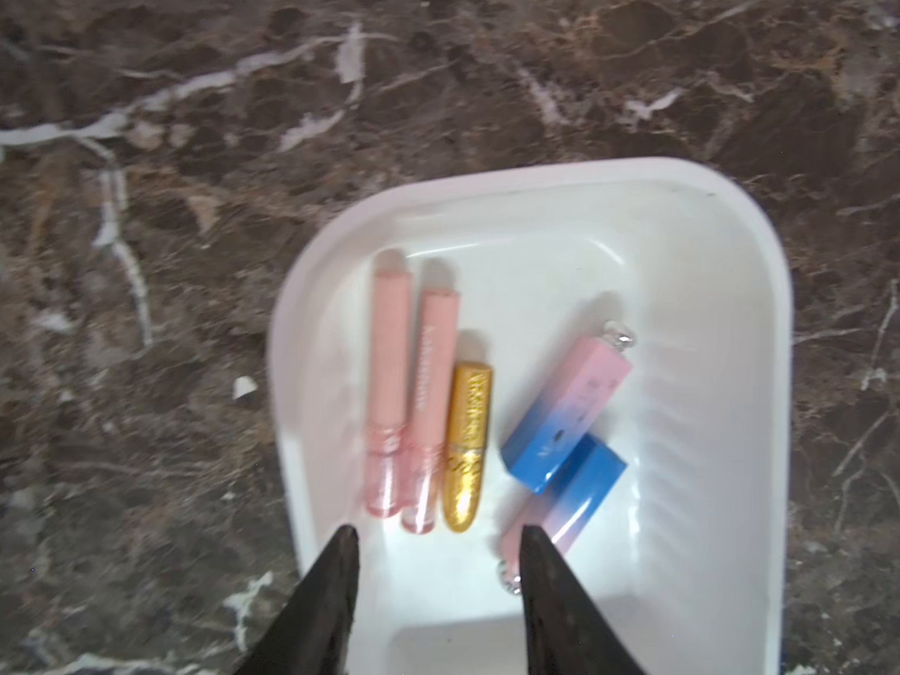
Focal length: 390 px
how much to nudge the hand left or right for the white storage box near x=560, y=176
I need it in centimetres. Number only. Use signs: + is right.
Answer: 3.4
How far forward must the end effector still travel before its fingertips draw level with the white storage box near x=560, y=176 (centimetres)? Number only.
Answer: 5.7
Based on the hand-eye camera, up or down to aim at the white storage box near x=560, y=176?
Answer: up
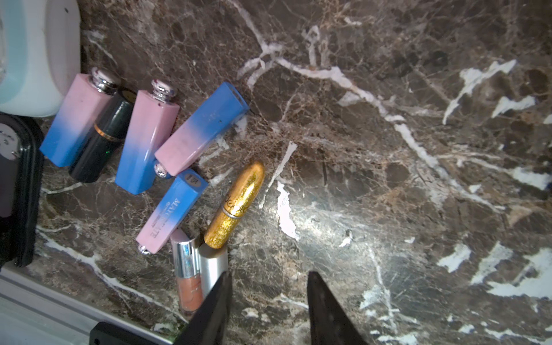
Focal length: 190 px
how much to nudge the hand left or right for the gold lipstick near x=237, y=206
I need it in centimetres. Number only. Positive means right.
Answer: -2.3
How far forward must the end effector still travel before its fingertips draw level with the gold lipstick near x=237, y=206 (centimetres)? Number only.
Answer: 4.9
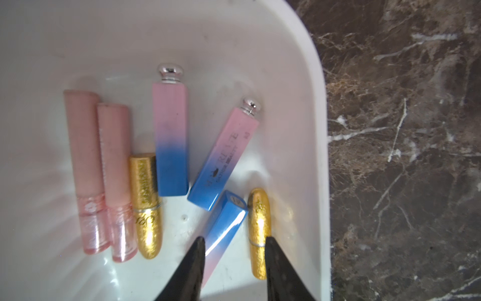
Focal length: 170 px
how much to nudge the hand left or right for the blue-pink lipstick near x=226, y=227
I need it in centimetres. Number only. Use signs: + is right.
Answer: -0.6
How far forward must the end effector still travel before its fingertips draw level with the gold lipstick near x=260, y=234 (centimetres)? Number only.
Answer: 2.7
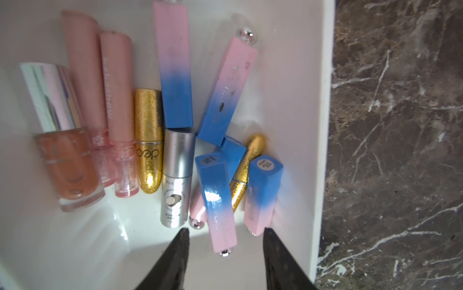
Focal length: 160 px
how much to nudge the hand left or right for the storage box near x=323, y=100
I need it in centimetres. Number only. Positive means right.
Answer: 4.9
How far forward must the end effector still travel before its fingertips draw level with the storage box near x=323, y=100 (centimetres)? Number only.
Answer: 1.9
